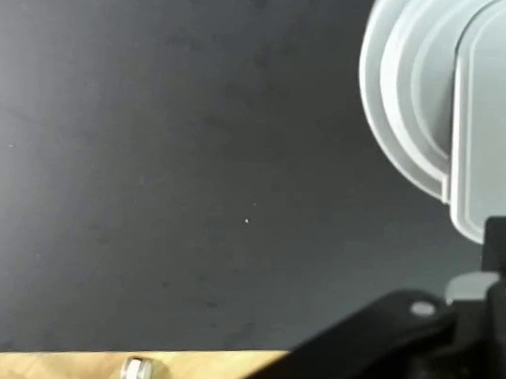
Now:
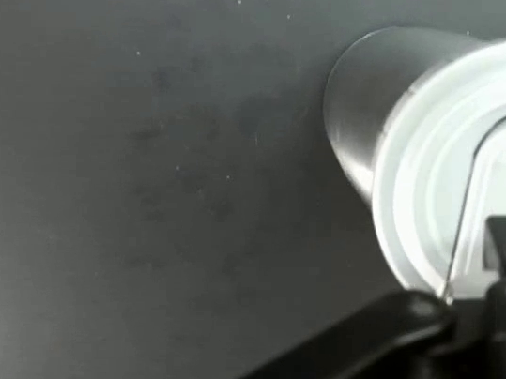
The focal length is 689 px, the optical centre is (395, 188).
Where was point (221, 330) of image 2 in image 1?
[250, 120]
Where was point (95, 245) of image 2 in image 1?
[136, 17]
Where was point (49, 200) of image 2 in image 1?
out of view
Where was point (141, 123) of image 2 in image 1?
out of view
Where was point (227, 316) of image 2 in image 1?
[257, 108]
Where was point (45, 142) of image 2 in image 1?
out of view
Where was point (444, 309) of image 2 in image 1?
on the gripper
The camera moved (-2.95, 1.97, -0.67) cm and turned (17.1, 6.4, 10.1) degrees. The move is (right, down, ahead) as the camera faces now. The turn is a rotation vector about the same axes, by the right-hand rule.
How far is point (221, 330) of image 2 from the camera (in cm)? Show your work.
In image 1: (250, 120)
Lens distortion: small
Without the rotation = (250, 120) rotated by (-17.1, -6.4, -10.1) degrees = (172, 363)
Parallax in x = 172 − 221 = -49 px
Pixels from centre = 172 − 395 = -223 px
Depth = (focal length × move right − pixels from centre × move ahead) ÷ parallax = (689 × (-2.95) − (-223) × (-0.67)) ÷ (-49) = (-2032.55 − 149.41) ÷ (-49) = -2181.96 ÷ (-49) = 44.5 cm
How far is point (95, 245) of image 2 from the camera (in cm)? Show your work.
In image 1: (136, 17)
Lens distortion: small
Without the rotation = (136, 17) rotated by (-17.1, -6.4, -10.1) degrees = (41, 278)
Parallax in x = 41 − 95 = -54 px
Pixels from centre = 41 − 395 = -354 px
Depth = (focal length × move right − pixels from centre × move ahead) ÷ parallax = (689 × (-2.95) − (-354) × (-0.67)) ÷ (-54) = (-2032.55 − 237.18) ÷ (-54) = -2269.73 ÷ (-54) = 42.0 cm
